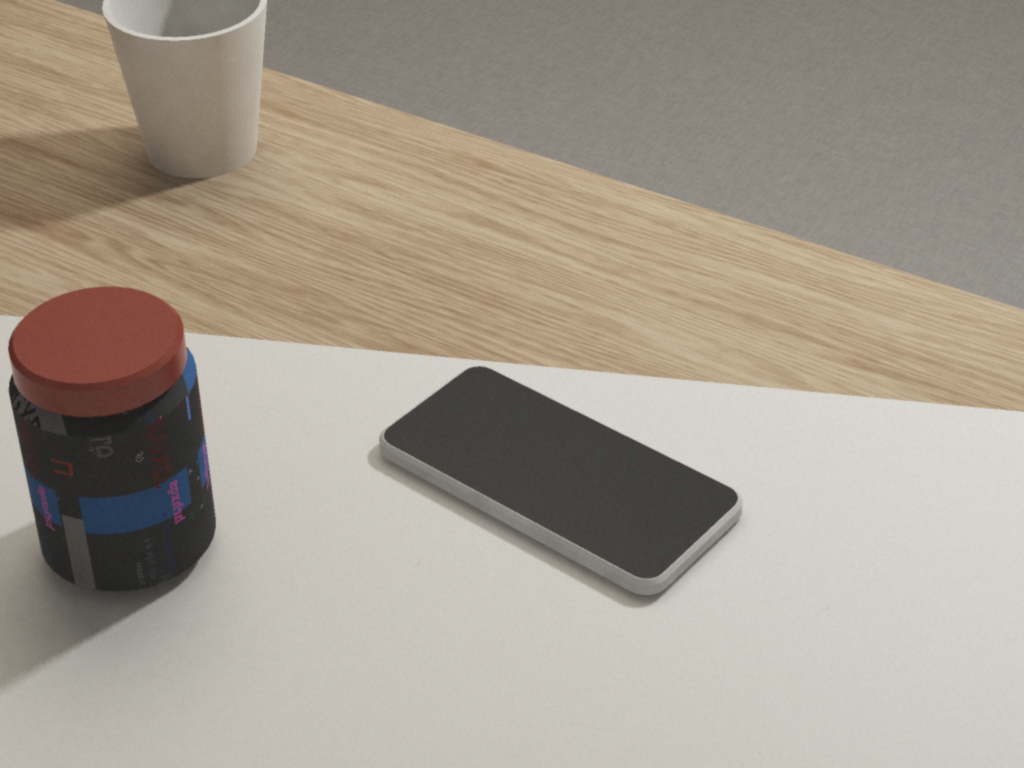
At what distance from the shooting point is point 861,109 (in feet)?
8.509

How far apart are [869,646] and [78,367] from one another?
0.300 m

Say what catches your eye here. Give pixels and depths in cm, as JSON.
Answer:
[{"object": "cup", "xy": [192, 79], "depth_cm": 91.2}]

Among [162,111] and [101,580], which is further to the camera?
[162,111]

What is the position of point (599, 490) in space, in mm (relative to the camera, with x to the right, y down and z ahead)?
(34, 42, 758)

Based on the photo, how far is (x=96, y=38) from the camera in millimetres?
1069

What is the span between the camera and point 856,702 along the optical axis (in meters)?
0.682

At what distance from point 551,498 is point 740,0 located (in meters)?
2.199

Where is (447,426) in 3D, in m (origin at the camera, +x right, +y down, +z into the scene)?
(-0.026, 0.017, 0.789)

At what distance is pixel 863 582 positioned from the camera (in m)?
0.729

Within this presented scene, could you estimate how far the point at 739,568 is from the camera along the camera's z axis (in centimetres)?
73.5

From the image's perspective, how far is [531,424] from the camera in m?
0.790

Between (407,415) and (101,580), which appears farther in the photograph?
(407,415)

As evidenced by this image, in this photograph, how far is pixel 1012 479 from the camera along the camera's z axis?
776 mm

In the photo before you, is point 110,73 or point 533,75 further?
point 533,75

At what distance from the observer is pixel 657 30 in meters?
2.770

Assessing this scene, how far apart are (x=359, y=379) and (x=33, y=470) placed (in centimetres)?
17.4

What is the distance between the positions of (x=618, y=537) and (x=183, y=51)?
13.04 inches
